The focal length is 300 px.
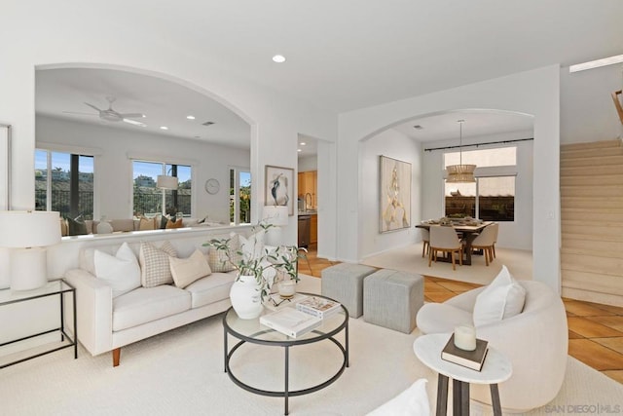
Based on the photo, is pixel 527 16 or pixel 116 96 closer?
pixel 527 16

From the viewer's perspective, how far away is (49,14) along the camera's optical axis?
2584 millimetres

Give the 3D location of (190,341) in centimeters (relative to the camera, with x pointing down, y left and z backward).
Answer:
(119, 108, -265)

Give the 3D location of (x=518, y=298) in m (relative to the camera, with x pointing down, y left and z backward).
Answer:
(0.56, -1.27, -1.82)

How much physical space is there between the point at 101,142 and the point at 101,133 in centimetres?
19

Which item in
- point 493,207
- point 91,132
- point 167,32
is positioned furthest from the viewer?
point 493,207

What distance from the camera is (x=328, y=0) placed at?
2.59 meters

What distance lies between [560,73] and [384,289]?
13.0 feet

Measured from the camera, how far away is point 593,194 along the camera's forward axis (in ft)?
15.2

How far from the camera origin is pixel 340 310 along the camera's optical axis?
2.25 meters

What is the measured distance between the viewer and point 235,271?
3361mm

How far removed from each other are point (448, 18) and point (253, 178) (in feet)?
10.1

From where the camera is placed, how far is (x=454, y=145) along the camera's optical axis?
823cm

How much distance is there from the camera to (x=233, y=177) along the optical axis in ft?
30.7

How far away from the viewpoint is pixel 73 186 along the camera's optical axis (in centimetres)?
627

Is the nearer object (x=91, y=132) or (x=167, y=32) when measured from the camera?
(x=167, y=32)

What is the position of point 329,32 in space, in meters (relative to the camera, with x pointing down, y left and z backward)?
(-1.83, -0.19, -3.09)

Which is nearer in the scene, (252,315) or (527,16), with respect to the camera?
(252,315)

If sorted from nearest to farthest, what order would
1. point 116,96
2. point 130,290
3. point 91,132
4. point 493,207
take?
point 130,290 < point 116,96 < point 91,132 < point 493,207

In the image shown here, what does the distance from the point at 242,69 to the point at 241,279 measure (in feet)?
9.92

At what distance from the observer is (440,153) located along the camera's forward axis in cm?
854

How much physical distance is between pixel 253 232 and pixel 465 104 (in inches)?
145

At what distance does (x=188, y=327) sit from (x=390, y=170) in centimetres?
563
